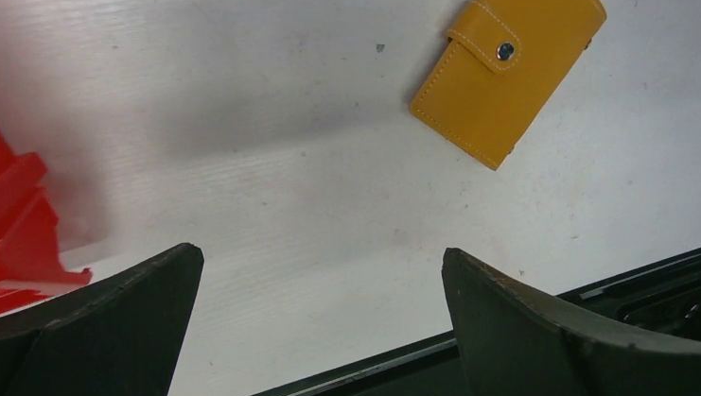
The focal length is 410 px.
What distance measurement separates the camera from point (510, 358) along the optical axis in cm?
9.2

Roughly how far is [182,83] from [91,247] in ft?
0.334

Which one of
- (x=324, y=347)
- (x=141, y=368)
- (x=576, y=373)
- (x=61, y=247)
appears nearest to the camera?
(x=576, y=373)

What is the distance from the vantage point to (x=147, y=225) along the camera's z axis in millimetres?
217

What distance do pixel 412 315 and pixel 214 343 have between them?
144 mm

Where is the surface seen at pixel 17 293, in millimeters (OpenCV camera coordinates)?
(-145, 41, 169)

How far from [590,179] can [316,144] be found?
21.1 cm

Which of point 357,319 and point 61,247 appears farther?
point 357,319

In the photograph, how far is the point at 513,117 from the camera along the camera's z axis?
0.785ft

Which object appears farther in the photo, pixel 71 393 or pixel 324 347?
pixel 324 347

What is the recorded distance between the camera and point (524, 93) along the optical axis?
23.4cm

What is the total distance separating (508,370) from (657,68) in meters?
0.284

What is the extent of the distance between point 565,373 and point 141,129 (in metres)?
0.199

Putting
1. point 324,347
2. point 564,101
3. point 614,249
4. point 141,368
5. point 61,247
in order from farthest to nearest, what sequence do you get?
1. point 614,249
2. point 324,347
3. point 564,101
4. point 61,247
5. point 141,368

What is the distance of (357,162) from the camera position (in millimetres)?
242

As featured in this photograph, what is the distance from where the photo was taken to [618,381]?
2.27 inches

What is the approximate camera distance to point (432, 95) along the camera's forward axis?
0.220m

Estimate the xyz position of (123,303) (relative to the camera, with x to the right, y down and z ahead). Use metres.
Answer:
(-0.054, 0.025, 0.094)

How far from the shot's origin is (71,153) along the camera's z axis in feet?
0.626

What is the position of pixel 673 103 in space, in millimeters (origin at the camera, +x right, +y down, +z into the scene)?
(230, -67, 300)

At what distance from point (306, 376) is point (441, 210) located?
159 millimetres

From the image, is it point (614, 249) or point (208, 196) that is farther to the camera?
point (614, 249)

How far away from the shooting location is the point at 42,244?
16.7 centimetres
